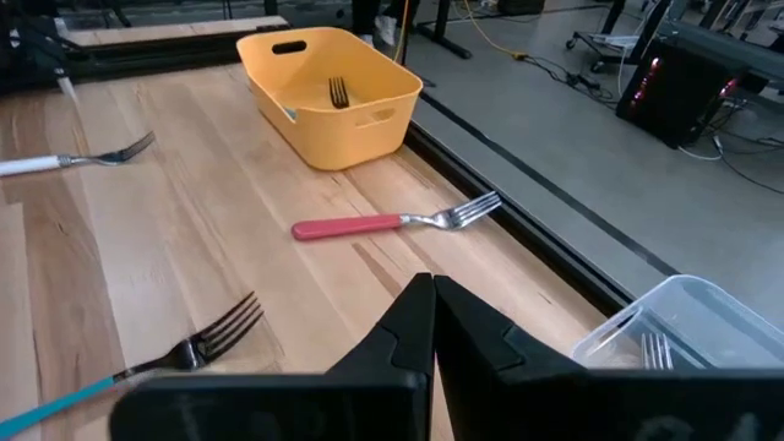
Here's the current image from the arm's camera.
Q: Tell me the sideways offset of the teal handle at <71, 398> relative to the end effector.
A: Left: 20.2 cm.
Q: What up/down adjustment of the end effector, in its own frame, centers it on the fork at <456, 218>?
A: Down: 7.5 cm.
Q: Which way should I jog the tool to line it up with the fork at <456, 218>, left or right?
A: Right.
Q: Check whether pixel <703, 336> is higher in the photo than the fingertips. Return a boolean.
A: False.
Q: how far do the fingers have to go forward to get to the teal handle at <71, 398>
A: 8.2 cm.
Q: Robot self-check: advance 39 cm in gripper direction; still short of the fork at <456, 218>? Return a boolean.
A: False
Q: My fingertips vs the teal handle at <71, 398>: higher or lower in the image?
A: Higher.
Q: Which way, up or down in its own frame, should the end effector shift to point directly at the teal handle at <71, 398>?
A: Down.
